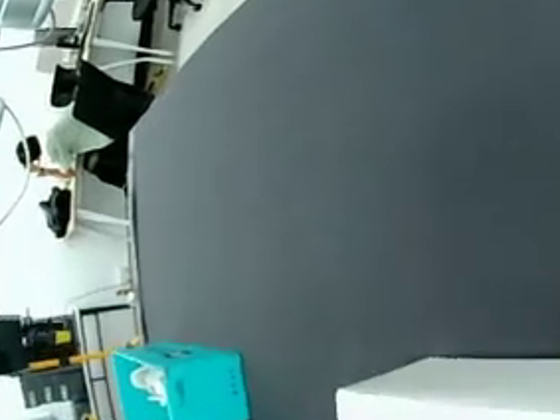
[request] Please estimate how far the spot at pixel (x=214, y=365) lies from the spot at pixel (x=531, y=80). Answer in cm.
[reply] 64.0 centimeters
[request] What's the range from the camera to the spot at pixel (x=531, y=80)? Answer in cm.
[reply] 33.2 centimeters
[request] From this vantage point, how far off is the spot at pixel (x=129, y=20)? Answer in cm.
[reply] 370.0 centimeters
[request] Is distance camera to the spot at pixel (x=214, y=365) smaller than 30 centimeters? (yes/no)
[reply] no
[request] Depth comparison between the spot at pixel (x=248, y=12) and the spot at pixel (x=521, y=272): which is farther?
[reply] the spot at pixel (x=248, y=12)
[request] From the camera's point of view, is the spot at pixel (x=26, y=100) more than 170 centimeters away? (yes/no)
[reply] yes
